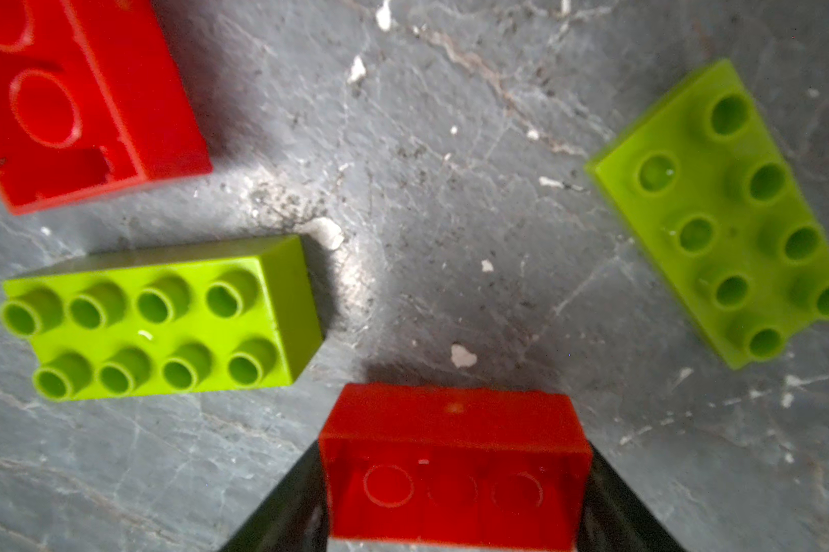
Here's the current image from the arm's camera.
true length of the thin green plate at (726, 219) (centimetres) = 6.3
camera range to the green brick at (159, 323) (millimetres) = 75
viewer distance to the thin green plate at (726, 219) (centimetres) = 7.8
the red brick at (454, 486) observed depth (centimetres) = 8.2
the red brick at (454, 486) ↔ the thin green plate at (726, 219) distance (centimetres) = 8.7
